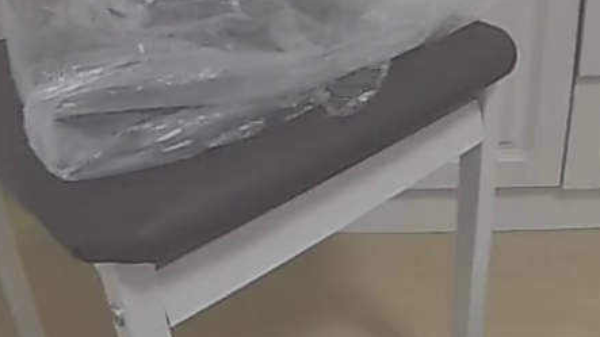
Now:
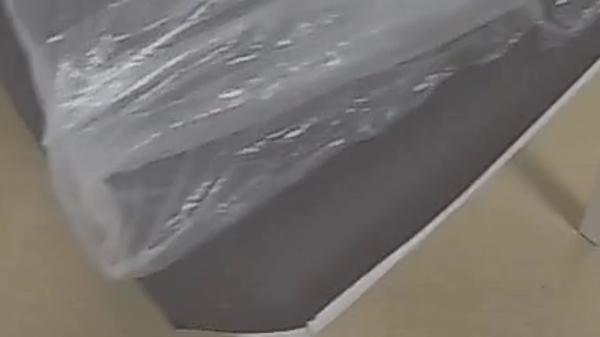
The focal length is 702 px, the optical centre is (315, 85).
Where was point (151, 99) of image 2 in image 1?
[87, 91]
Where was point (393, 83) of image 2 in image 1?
[227, 117]
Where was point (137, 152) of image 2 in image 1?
[74, 107]
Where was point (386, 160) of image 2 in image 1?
[222, 168]
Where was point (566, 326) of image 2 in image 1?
out of view
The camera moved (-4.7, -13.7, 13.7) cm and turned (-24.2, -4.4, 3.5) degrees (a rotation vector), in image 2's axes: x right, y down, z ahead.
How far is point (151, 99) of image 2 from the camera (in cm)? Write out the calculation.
Same point in image 1: (87, 91)
Lens distortion: small
Without the rotation = (87, 91) rotated by (24.2, 4.4, -3.5) degrees = (120, -206)
Shift in y = -206 - 99 = -305 px
Pixels from centre = -206 - 85 = -291 px
Depth = (focal length × move down - pixels from centre × move ahead) / shift = (702 × (-13.7) - (-291) × 13.7) / (-305) = (-9617.4 - (-3986.7)) / (-305) = -5630.7 / (-305) = 18.5 cm
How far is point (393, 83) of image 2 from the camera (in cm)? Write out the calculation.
Same point in image 1: (227, 117)
Lens distortion: small
Without the rotation = (227, 117) rotated by (24.2, 4.4, -3.5) degrees = (270, -188)
Shift in y = -188 - 83 = -271 px
Pixels from centre = -188 - 85 = -273 px
Depth = (focal length × move down - pixels from centre × move ahead) / shift = (702 × (-13.7) - (-273) × 13.7) / (-271) = (-9617.4 - (-3740.1)) / (-271) = -5877.3 / (-271) = 21.7 cm
